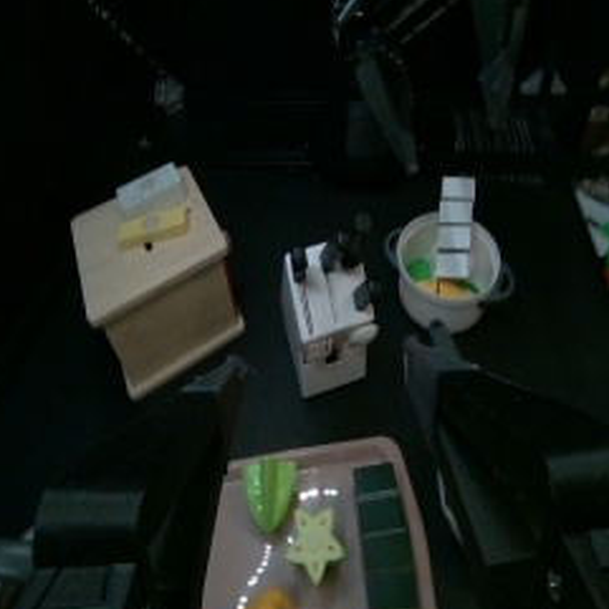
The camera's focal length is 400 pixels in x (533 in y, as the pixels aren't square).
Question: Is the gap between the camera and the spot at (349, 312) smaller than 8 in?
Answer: Nope

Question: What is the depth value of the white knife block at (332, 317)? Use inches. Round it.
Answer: Around 15 in.

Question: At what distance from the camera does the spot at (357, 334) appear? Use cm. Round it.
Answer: Roughly 39 cm.

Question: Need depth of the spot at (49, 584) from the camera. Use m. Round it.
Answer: Around 0.07 m.

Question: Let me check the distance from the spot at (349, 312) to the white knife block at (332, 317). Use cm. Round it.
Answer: Looks like 2 cm.

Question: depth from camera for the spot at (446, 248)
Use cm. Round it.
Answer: Close to 49 cm.

